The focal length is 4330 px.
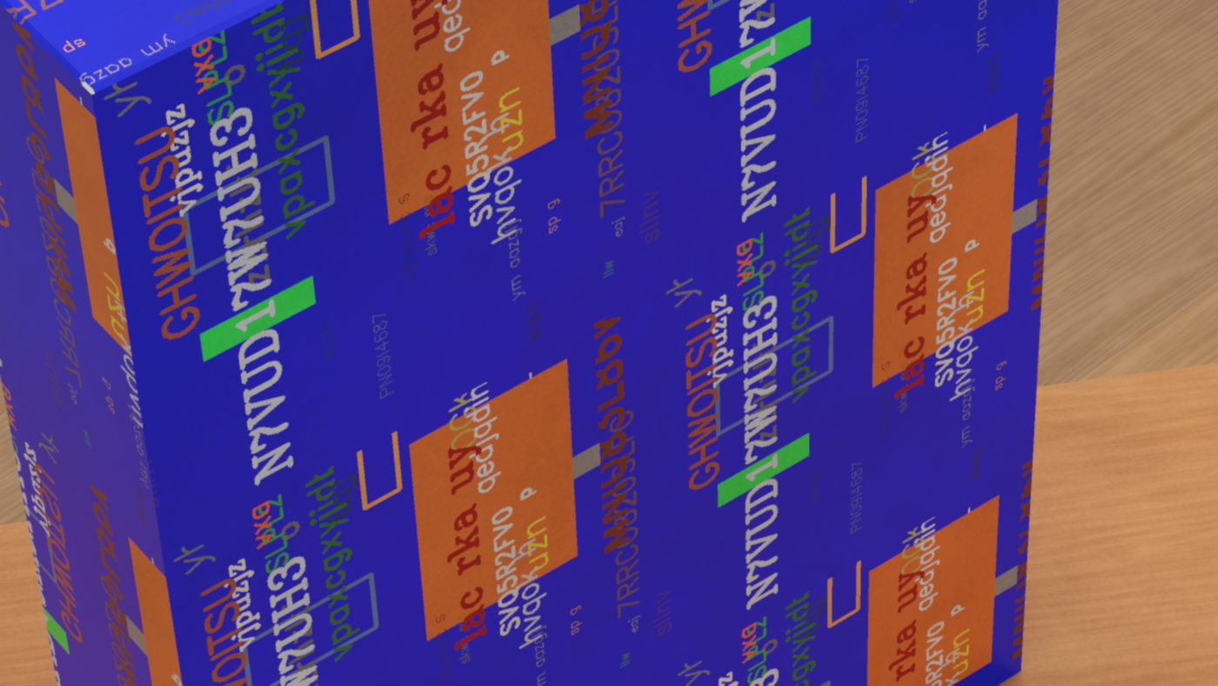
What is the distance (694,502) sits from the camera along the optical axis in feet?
2.582

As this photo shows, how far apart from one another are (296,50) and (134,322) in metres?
0.050

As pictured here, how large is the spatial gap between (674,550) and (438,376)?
0.291 ft

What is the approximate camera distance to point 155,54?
63.7cm

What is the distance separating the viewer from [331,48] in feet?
2.158

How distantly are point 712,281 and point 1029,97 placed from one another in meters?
0.072

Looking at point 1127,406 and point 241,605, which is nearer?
point 241,605

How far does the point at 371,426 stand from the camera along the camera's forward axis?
716mm

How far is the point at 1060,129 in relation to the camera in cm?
247.8

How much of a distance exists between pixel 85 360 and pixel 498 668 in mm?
123

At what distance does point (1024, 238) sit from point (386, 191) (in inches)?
6.45

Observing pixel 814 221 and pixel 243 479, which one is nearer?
pixel 243 479

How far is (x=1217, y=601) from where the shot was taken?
908 mm

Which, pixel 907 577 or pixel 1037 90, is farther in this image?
pixel 907 577

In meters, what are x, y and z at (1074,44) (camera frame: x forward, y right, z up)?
(2.529, 0.271, 0.174)

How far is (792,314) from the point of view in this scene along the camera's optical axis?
77.2 cm

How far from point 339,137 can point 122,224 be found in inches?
1.55

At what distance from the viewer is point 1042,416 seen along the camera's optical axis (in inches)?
37.31

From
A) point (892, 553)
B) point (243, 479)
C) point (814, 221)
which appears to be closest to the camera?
point (243, 479)

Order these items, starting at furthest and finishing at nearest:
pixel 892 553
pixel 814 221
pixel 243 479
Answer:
1. pixel 892 553
2. pixel 814 221
3. pixel 243 479

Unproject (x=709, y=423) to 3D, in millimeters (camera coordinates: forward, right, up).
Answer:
(776, 18, -14)

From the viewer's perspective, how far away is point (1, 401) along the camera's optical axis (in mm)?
2349

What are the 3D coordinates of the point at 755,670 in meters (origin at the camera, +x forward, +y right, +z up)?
(0.832, 0.028, -0.063)
